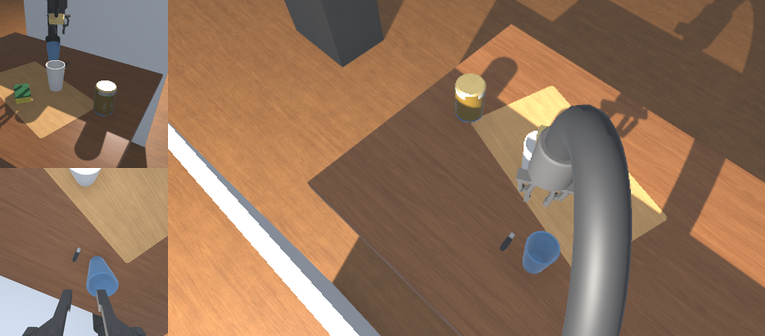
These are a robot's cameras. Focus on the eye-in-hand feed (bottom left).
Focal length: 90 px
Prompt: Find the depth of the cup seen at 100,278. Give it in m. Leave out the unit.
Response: 0.244

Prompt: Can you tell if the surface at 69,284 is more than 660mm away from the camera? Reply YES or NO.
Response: NO.

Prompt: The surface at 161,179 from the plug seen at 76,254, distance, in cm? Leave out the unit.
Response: 26.8

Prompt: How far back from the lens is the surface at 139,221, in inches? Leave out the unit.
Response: 9.2

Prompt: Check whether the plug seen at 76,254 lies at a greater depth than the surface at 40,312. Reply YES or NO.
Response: NO.

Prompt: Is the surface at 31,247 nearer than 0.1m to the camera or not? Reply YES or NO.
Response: NO.

